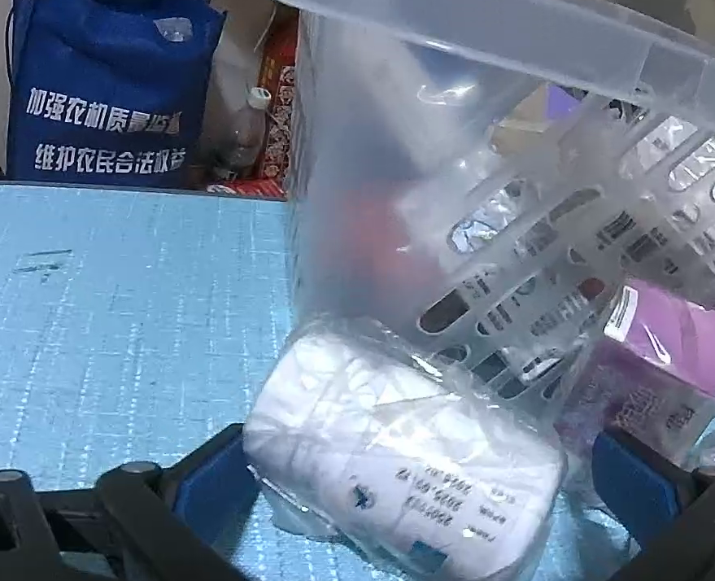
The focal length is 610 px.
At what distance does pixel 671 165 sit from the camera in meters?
0.129

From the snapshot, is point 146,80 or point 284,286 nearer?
point 284,286

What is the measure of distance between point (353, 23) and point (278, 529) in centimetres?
12.2

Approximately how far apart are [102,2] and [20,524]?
2.374 feet

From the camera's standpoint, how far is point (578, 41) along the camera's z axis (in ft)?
0.332

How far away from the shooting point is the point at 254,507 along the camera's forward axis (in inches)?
6.07

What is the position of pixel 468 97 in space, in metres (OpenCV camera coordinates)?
(0.022, -0.040, 0.120)

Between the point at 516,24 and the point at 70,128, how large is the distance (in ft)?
2.129

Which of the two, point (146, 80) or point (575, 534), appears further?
point (146, 80)

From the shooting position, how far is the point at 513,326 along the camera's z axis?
0.164 meters

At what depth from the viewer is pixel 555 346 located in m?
0.171

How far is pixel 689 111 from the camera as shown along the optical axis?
0.109 metres

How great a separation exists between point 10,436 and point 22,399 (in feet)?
0.050

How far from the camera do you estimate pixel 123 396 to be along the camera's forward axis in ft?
0.583

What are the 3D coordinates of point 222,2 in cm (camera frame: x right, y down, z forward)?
(-19.6, -39.8, 76.7)

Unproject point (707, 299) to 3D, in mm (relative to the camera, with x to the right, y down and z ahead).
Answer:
(108, 3, 167)

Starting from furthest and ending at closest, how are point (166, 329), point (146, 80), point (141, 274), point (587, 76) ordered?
point (146, 80)
point (141, 274)
point (166, 329)
point (587, 76)

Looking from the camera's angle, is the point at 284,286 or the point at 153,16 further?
the point at 153,16

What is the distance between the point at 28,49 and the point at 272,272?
548 mm

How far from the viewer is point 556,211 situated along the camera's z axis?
0.138 meters

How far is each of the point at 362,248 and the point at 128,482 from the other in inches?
3.22

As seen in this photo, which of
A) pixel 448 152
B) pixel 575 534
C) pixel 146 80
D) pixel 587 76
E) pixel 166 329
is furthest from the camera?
pixel 146 80

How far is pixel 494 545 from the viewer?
0.118 metres
